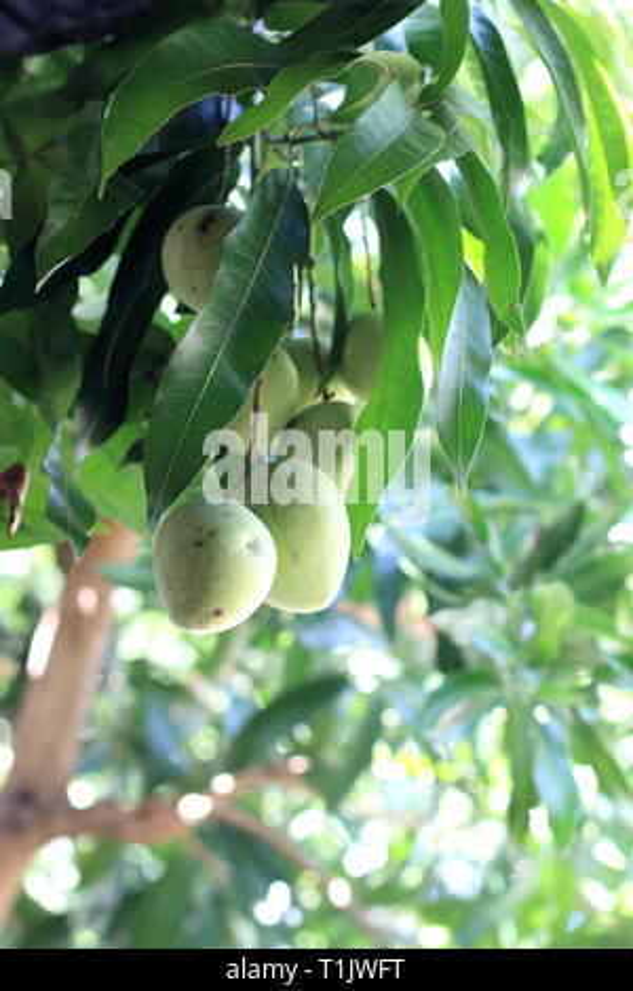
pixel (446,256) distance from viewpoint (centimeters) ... 126.5
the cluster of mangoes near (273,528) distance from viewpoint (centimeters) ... 128.3
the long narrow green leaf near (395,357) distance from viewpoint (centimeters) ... 129.8
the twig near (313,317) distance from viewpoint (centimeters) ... 135.6
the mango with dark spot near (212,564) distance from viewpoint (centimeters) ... 121.0
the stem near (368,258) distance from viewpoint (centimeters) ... 135.3
